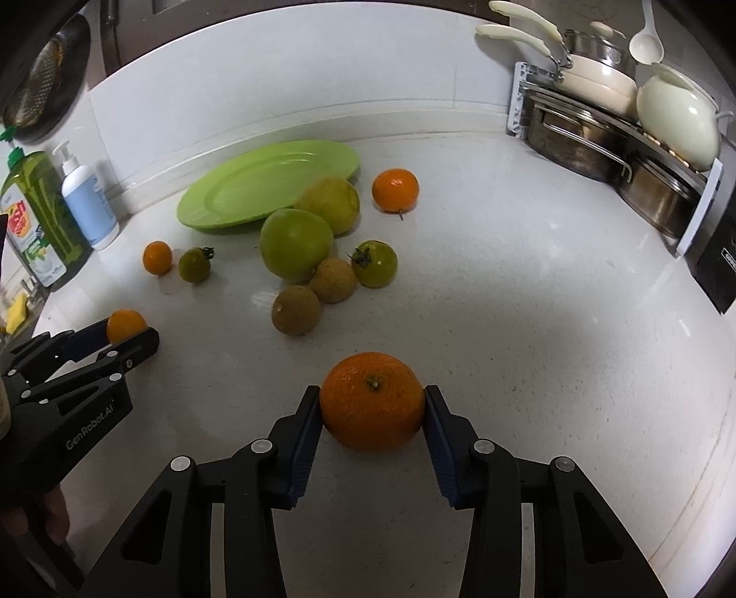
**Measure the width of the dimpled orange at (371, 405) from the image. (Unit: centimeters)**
3.9 cm

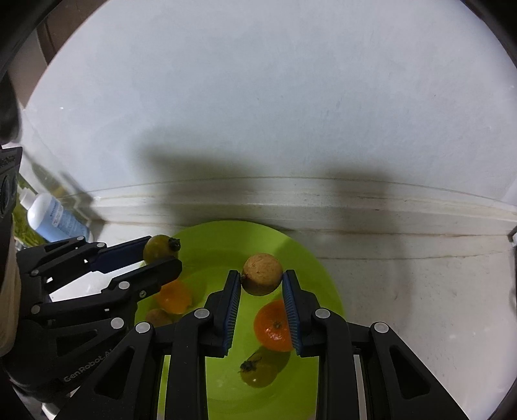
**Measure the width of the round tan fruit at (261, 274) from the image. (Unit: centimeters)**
2.5 cm

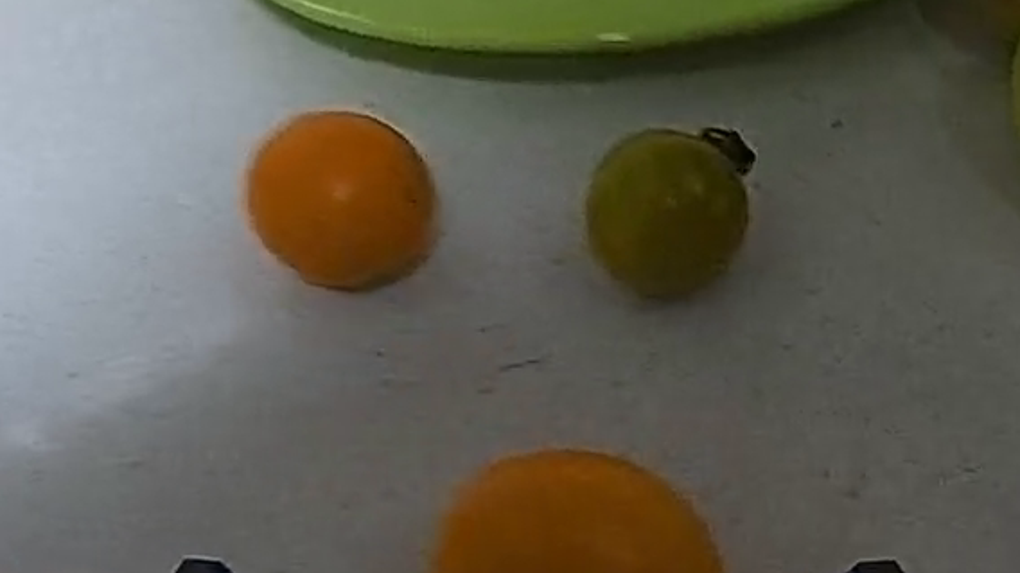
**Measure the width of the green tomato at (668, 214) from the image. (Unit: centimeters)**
2.8 cm

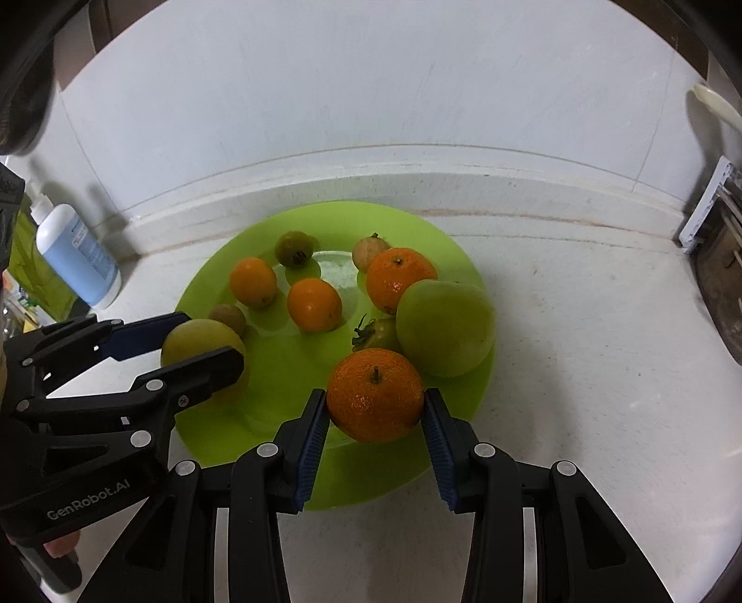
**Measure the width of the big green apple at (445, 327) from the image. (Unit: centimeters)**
4.6 cm

